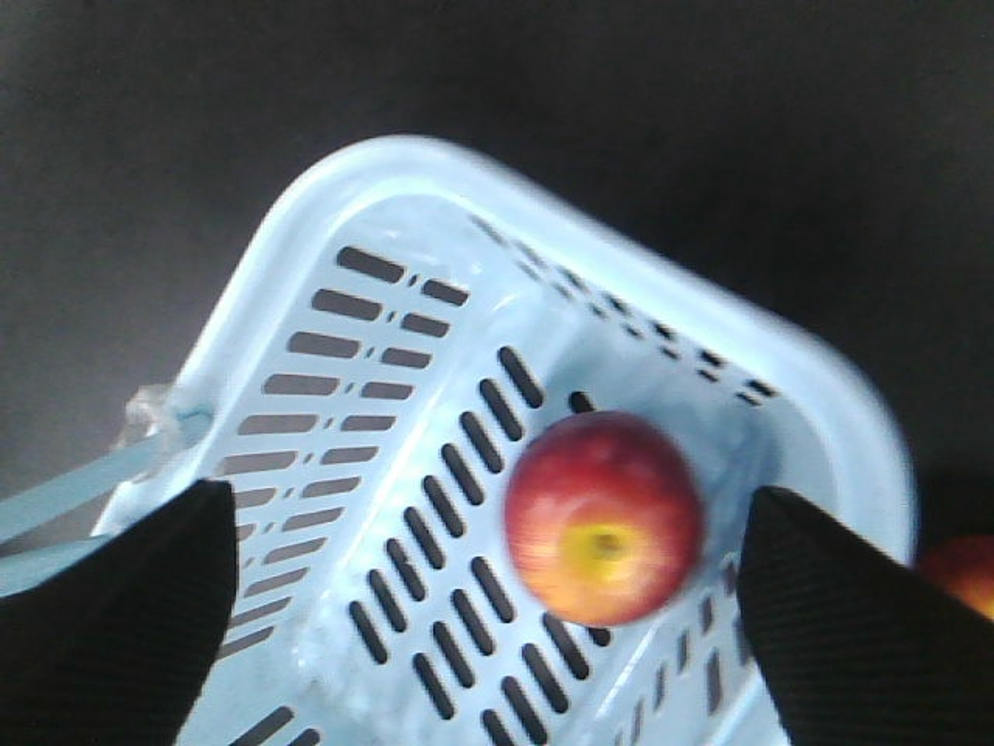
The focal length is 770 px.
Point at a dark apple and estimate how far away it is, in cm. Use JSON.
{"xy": [601, 508], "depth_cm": 28.0}
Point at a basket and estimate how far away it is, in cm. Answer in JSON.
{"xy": [420, 310], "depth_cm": 29.6}
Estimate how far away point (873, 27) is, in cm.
33.0
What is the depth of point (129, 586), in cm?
8.6
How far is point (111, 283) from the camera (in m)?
0.44
